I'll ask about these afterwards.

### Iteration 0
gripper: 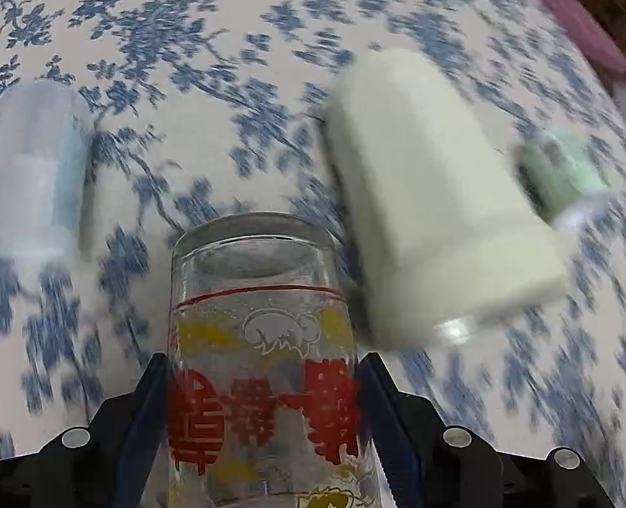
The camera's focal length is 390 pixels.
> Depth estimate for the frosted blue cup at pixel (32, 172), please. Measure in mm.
132
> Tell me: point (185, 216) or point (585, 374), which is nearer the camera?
point (185, 216)
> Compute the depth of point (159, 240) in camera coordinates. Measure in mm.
180

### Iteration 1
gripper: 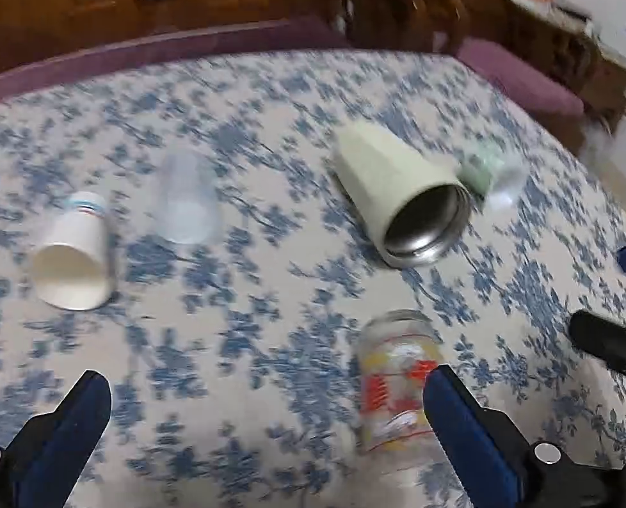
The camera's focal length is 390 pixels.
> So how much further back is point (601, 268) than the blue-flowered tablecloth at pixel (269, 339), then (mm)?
98
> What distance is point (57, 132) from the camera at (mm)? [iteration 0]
141

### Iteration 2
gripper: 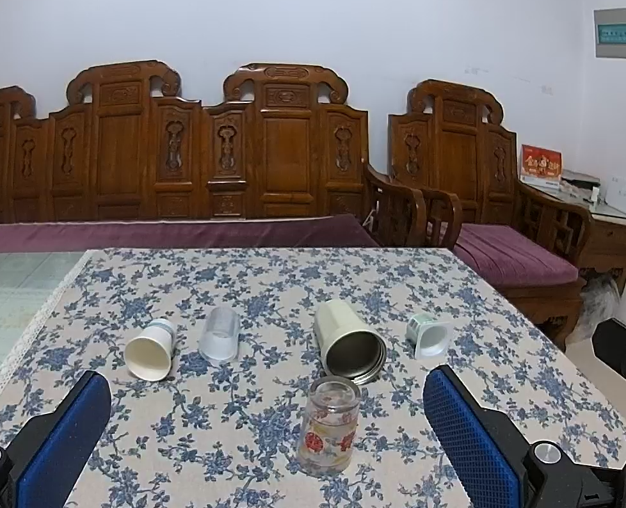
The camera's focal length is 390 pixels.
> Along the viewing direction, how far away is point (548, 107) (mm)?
1762
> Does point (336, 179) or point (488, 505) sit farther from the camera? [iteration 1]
point (336, 179)
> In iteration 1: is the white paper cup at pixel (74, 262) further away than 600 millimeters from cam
no
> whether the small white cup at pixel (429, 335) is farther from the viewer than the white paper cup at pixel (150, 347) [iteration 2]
yes
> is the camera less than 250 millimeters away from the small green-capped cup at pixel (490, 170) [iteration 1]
no
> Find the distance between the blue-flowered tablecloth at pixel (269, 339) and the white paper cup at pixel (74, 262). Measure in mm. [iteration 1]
158
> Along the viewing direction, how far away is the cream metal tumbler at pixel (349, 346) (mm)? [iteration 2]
560
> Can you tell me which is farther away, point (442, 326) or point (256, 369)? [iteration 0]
point (442, 326)
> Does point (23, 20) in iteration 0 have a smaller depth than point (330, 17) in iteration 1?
yes
